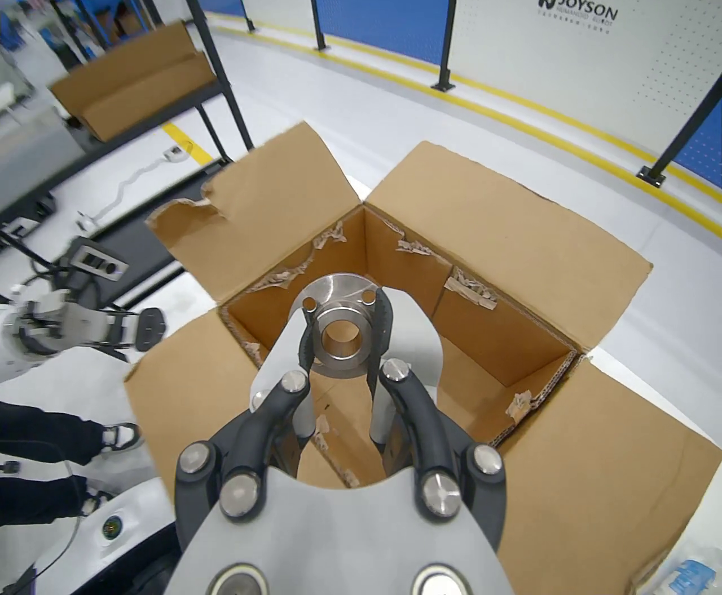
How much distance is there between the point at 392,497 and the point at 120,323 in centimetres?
41.3

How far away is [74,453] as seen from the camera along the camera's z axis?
0.831m

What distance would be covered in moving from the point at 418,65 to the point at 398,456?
2.680 meters

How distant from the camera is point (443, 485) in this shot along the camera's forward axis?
58mm

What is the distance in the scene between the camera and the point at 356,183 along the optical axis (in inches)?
24.81

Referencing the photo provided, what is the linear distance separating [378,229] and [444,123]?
1.823 m

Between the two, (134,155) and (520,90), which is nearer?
(520,90)

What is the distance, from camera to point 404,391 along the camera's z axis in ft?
0.256

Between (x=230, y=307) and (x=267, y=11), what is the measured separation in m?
3.827

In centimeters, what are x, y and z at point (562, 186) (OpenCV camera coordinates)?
(117.3, -62.9, 136.6)

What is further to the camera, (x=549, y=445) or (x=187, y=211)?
(x=187, y=211)

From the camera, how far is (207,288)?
0.313 metres

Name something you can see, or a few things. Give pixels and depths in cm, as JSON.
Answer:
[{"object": "open brown cardboard box", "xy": [497, 338], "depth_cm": 32.8}, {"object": "round steel flange", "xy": [338, 291], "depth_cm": 12.8}]

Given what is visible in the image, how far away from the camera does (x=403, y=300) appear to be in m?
0.114

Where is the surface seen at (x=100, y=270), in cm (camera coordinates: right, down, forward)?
(-32.6, -4.3, 35.4)

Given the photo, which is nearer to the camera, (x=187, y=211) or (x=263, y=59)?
(x=187, y=211)

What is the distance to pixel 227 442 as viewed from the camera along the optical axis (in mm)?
76

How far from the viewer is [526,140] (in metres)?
1.562
